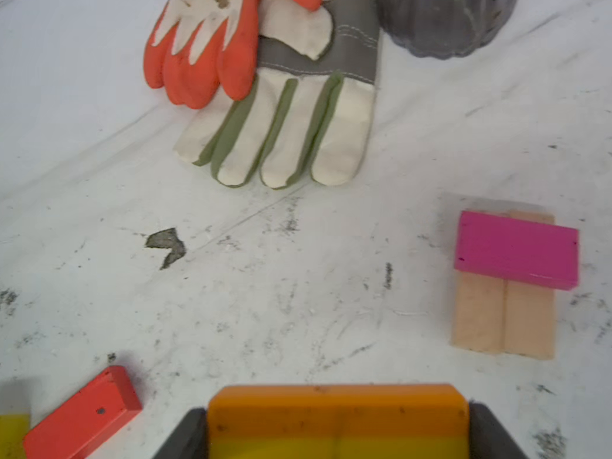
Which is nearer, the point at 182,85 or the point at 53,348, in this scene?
the point at 53,348

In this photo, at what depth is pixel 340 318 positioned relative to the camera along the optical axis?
0.795 feet

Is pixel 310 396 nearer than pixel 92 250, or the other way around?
pixel 310 396

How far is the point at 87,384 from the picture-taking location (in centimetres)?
24.9

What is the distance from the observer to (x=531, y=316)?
204mm

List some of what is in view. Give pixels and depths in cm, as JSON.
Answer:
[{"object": "magenta block", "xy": [516, 248], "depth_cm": 20.3}, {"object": "orange block", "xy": [337, 444], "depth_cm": 8.4}]

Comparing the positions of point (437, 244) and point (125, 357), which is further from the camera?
point (125, 357)

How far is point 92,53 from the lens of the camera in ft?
1.215

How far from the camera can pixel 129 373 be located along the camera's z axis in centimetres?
26.2

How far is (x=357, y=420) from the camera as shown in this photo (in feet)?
0.279

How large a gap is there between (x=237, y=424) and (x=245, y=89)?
0.819 ft

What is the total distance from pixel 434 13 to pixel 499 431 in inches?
9.94

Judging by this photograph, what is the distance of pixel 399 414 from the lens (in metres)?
0.084

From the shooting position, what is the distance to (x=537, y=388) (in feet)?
0.678

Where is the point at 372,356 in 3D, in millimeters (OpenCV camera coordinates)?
(39, 68, 231)

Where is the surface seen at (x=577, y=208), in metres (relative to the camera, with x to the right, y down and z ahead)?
(0.167, -0.012, 0.230)

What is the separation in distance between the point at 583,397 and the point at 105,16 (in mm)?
472

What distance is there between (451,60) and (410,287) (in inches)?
6.47
